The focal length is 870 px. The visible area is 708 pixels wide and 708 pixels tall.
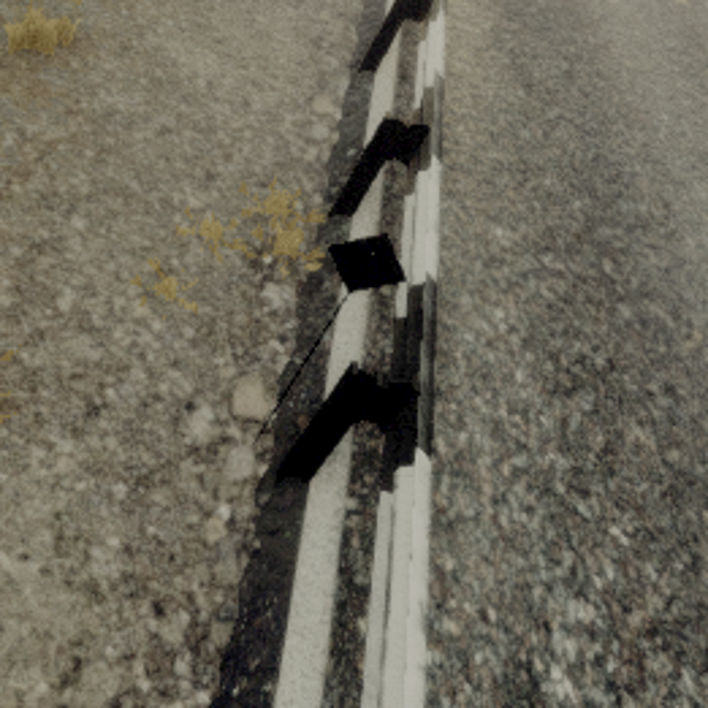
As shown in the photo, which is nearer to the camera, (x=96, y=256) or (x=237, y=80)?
(x=96, y=256)

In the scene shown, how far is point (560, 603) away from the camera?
14.1 ft

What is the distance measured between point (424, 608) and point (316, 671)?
0.76 metres

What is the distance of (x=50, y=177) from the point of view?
4774 millimetres

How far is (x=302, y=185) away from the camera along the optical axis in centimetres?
573

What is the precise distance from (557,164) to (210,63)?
2799 millimetres

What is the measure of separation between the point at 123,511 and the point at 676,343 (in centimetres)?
372

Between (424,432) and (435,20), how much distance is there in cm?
391

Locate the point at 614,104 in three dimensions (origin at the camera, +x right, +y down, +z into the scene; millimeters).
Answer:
(2329, -2309, 8090)

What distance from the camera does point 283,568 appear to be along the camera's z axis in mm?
3857

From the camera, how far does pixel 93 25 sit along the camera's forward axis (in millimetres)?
5926

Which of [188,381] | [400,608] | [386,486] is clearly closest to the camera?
[400,608]

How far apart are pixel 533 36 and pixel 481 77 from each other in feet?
4.67

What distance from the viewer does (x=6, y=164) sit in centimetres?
468

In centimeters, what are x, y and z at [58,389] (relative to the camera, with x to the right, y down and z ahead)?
(-137, 16, 398)

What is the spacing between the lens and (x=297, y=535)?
13.0 ft

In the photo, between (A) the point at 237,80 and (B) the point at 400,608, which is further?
(A) the point at 237,80

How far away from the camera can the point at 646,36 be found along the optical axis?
381 inches

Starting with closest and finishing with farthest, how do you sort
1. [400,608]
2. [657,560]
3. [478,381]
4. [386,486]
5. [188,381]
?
[400,608]
[386,486]
[188,381]
[657,560]
[478,381]

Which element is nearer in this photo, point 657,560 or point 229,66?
point 657,560

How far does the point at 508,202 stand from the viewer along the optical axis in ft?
20.7

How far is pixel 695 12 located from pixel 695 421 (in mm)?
7527

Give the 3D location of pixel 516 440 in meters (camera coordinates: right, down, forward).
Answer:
(0.78, 0.38, 4.81)
